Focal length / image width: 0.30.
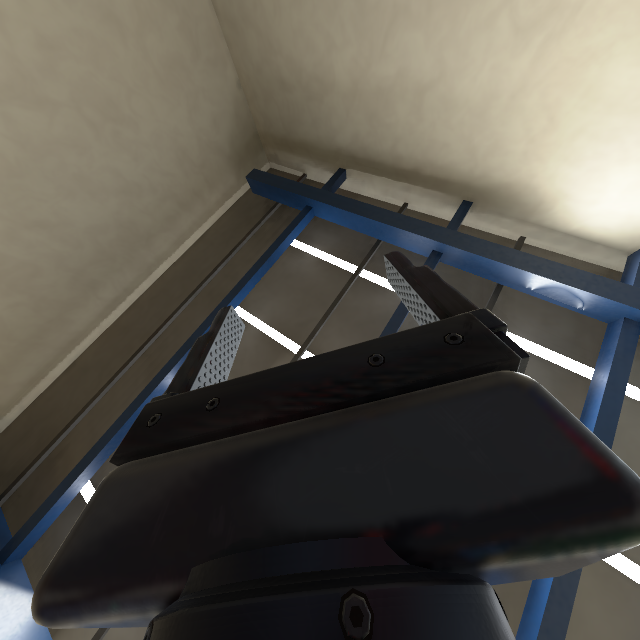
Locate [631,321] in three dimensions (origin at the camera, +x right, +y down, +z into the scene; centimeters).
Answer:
(366.4, 1.8, 263.8)

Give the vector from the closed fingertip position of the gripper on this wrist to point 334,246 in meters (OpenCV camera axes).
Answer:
(0.296, -1.442, 4.303)

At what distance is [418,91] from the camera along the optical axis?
9.944 feet

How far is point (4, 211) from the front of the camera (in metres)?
2.937

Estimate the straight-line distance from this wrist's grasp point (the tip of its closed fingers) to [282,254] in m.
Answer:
4.697

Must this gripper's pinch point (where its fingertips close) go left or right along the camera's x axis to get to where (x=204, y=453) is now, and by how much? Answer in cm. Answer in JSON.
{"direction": "left", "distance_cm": 2.1}

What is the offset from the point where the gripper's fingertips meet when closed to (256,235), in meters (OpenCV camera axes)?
(-1.395, -1.847, 4.798)

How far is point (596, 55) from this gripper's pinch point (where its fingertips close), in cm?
408.3

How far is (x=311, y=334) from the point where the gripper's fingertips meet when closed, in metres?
3.393

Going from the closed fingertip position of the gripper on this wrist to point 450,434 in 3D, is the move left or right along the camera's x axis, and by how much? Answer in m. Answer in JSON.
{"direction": "right", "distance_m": 0.032}

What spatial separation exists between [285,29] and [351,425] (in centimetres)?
546.0

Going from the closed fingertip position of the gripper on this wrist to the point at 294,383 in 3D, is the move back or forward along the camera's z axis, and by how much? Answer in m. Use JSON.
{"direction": "back", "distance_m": 0.091}

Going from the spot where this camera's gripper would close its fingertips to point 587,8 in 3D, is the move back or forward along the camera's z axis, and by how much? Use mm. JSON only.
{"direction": "forward", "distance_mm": 1803}

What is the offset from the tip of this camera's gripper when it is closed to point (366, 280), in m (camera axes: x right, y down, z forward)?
(0.839, -0.688, 3.857)

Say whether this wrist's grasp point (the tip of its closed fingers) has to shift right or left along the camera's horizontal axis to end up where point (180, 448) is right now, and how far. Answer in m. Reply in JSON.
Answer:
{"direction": "left", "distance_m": 0.031}

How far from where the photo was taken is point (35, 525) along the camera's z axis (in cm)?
279.0

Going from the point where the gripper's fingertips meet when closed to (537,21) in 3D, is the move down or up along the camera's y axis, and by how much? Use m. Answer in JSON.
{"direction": "up", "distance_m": 2.829}

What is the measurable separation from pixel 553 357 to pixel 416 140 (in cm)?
371.7

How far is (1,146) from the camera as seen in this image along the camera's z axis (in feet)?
8.888

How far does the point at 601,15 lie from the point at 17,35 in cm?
583.9
